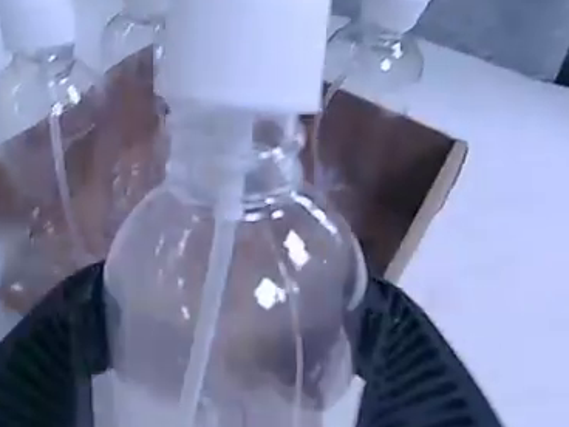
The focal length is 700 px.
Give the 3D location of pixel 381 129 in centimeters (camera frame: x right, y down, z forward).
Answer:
(4.3, -3.7, 31.2)

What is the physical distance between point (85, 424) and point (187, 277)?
0.028m

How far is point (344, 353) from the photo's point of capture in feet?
0.424

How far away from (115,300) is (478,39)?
37.9 centimetres

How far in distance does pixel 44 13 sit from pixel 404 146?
17.3cm

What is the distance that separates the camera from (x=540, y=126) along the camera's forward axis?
48.8cm

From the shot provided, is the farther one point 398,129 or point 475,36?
point 475,36

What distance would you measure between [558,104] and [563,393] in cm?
25.5

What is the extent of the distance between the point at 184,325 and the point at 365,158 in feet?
0.736

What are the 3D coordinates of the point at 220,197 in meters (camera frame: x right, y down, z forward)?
(-0.010, -0.003, 0.110)

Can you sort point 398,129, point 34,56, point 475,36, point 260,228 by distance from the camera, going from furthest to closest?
1. point 475,36
2. point 398,129
3. point 34,56
4. point 260,228

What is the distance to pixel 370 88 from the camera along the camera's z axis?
0.933ft

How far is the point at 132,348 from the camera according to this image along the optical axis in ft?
0.403

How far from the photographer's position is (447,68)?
1.698 ft

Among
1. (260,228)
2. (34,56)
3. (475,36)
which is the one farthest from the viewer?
(475,36)

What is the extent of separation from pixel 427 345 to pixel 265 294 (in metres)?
0.027

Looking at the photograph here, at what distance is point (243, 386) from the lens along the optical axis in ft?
0.406

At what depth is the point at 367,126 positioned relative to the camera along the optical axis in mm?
312

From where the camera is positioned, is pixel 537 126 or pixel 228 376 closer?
pixel 228 376

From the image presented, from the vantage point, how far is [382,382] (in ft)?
0.345

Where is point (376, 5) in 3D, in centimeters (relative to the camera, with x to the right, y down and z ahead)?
(3.1, -7.1, 24.1)

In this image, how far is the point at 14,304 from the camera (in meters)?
0.278

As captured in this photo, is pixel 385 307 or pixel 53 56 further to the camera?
pixel 53 56
